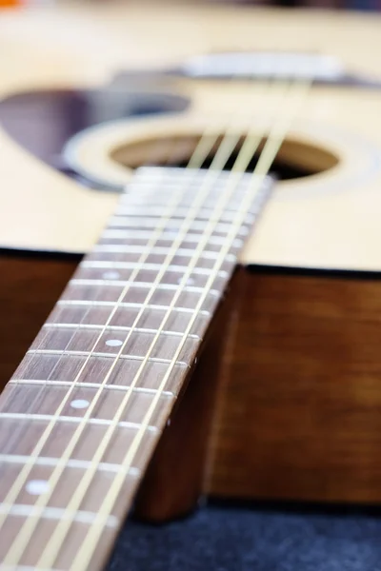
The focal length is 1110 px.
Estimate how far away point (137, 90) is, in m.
0.59
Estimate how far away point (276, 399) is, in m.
0.41
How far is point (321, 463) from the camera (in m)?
0.43
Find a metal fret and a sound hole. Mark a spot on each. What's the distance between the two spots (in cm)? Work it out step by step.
Metal fret: pixel (91, 384), depth ~ 31.4 cm
Sound hole: pixel (185, 147), depth ~ 52.9 cm
Difference across the image ~ 9.7 cm
Depth difference = 52.9 - 31.4 = 21.5 cm
Straight-line distance = sqrt(difference across the image**2 + depth difference**2) = sqrt(9.7**2 + 21.5**2) = 23.6 cm
